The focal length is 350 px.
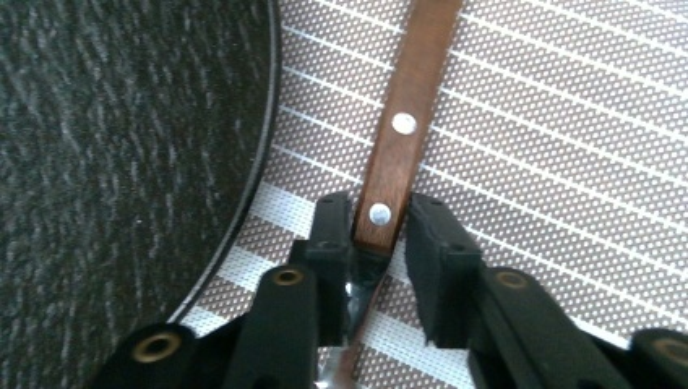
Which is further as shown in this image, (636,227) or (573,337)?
(636,227)

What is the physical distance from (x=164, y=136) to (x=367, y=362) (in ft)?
0.307

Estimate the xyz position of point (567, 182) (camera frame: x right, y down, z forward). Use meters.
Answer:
(0.071, -0.004, 0.111)

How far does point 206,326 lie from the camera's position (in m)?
0.114

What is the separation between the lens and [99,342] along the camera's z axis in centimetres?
9.6

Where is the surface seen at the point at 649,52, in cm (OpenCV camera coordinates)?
(9.7, -4.5, 11.1)

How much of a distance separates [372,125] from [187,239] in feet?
0.216

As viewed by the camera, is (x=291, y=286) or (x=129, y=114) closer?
(x=291, y=286)

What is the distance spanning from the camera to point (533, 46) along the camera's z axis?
0.374ft

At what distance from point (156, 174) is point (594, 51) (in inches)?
5.62

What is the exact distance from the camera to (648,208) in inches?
4.27

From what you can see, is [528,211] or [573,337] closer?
[573,337]

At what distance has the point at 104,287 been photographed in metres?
0.102

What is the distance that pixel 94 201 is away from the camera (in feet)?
0.358

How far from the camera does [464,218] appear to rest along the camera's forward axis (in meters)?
0.112

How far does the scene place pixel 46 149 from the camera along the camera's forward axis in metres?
0.113
